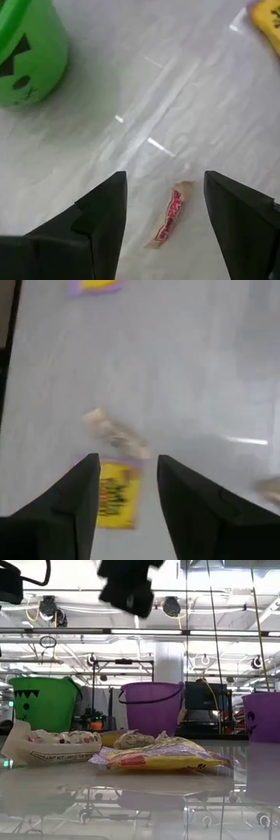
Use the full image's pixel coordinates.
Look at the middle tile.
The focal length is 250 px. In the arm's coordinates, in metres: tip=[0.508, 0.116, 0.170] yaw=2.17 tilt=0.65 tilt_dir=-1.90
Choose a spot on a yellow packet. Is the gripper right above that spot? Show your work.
Yellow packet: at (117, 494)
Going straight down, the gripper lands at: (183, 460)
Gap right in the image ≈ -0.067 m
Gap up in the image ≈ -0.036 m
Image right, in the arm's axes = (cos(yaw), sin(yaw)) = (cos(2.17), sin(2.17)) = (-0.564, 0.826)
Image up, in the arm's axes = (-sin(yaw), cos(yaw)) = (-0.826, -0.564)
Move = gap right · image right + gap up · image up = -0.067 · (-0.564, 0.826) + (-0.036) · (-0.826, -0.564) = (0.068, -0.035) m
New position = tip + move = (0.508, 0.116) + (0.068, -0.035) = (0.576, 0.081) m
Distance to move = √(0.068² + (-0.035)²) = 0.076 m
Lined up (within 0.02 m)? 0.076 ≥ 0.02, so no
